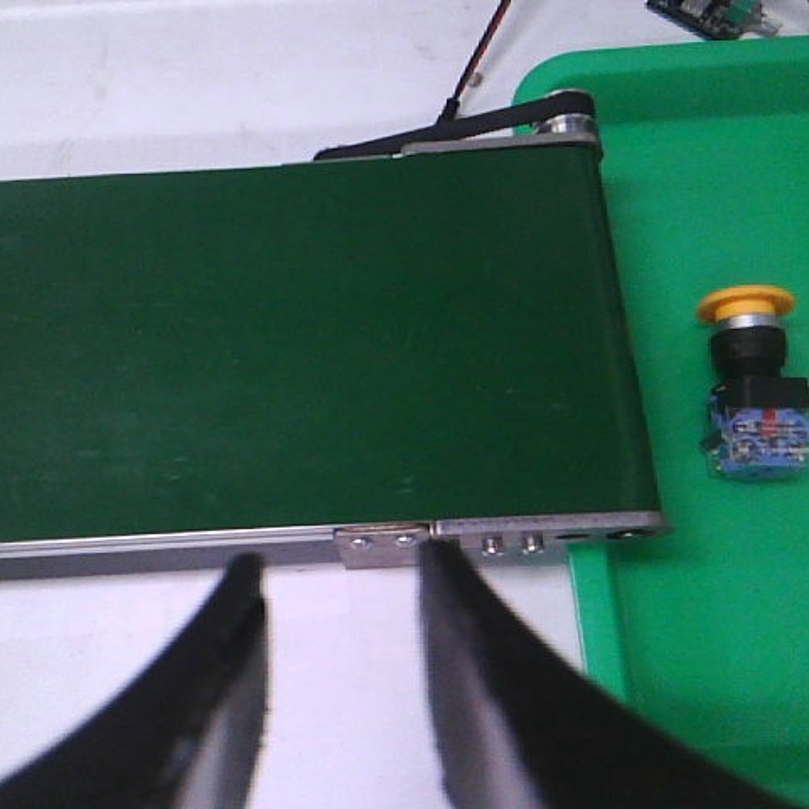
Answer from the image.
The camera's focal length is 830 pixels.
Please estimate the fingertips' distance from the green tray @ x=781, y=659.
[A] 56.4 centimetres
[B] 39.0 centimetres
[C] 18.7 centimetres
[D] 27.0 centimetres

D

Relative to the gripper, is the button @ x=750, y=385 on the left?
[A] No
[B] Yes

A

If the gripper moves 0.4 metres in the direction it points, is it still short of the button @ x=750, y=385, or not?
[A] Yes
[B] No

B

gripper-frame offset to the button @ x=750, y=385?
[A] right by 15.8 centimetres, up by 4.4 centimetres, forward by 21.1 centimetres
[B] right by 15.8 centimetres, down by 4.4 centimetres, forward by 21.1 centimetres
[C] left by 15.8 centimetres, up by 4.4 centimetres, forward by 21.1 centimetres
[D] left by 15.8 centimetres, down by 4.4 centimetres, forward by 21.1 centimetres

B

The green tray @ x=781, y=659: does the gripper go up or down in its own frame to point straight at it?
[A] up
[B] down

B

